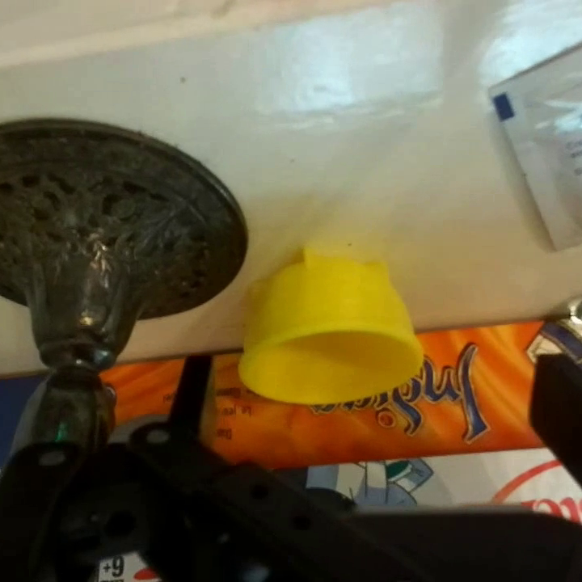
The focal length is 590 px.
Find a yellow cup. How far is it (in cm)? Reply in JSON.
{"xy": [331, 344], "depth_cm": 20.0}
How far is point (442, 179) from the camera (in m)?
0.163
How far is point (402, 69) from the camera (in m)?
0.133
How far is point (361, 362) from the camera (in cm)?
20.0
